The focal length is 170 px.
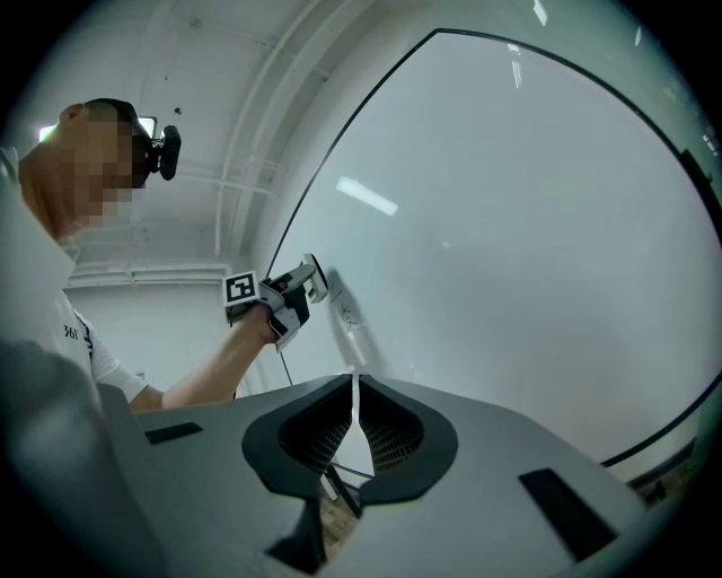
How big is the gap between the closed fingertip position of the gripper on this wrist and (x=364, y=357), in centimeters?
26.6

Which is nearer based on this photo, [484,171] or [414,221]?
[484,171]

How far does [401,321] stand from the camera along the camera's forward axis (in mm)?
290

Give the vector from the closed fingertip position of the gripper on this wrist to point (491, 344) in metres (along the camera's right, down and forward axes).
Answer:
(0.179, 0.021, 0.084)

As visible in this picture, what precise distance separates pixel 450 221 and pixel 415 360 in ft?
0.749

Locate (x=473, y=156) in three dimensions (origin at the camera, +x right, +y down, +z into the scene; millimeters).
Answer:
(160, -192, 182)

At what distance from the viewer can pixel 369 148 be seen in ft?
1.008

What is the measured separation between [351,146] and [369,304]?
38.0cm

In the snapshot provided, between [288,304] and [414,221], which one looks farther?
[288,304]

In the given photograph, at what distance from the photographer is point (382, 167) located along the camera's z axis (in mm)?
291

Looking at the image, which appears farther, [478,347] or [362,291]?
[362,291]

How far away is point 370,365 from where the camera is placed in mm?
345

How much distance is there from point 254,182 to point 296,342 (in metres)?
1.998

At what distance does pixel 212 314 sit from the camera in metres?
1.766

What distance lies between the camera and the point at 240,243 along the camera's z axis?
7.112ft

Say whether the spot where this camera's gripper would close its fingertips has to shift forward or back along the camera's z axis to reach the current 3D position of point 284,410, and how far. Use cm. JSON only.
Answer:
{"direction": "back", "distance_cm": 4.6}

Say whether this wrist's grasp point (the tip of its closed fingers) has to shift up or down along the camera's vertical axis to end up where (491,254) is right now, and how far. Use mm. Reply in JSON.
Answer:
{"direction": "up", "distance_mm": 99}

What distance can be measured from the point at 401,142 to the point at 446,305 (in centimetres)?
30.4

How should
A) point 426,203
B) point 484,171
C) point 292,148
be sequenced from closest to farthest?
point 484,171, point 426,203, point 292,148

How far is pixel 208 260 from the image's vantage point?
1.754 metres

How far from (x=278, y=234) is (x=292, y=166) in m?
0.684

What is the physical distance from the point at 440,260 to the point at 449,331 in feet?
0.347

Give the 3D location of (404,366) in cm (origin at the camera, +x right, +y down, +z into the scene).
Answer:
(7.6, 13.8, 28.8)

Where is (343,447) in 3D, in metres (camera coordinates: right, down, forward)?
(-0.063, 0.524, 0.444)

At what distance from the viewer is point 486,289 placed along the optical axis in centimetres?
19.5

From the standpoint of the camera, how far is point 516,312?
0.556 feet

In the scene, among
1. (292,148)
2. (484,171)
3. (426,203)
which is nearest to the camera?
(484,171)
